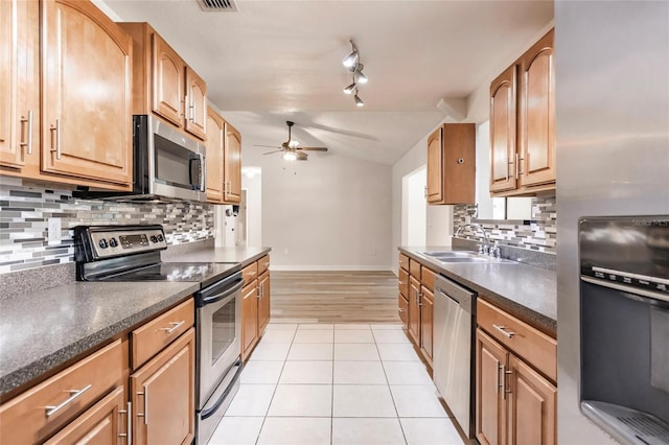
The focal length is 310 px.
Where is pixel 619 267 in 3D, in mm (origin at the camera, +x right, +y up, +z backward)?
(595, -95, -646)

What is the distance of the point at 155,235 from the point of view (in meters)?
2.24

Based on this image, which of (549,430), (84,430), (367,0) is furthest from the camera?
(367,0)

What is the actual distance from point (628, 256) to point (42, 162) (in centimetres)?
171

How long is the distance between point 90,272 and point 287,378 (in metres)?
1.55

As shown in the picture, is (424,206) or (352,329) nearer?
(352,329)

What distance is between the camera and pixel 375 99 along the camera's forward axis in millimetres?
3119

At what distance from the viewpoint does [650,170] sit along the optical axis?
0.57 meters

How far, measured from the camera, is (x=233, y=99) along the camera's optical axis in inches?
125

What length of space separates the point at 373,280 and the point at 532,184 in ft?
15.3

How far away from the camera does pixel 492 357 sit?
142 centimetres

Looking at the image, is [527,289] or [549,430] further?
[527,289]

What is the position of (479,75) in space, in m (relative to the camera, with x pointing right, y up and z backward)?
(1.21, 1.23, -2.59)

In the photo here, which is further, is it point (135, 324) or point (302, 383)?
point (302, 383)

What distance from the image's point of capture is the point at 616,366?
0.69m

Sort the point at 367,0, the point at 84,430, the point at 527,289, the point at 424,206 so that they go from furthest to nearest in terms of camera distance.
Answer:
the point at 424,206 → the point at 367,0 → the point at 527,289 → the point at 84,430

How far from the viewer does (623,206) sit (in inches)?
24.6

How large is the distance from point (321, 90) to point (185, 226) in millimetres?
1823

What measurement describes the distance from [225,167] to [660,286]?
3.00 m

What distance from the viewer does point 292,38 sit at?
2.07 m

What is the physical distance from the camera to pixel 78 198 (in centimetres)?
165

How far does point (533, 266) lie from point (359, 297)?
3.09 meters

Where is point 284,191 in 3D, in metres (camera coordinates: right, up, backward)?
(-1.18, 0.74, -7.38)
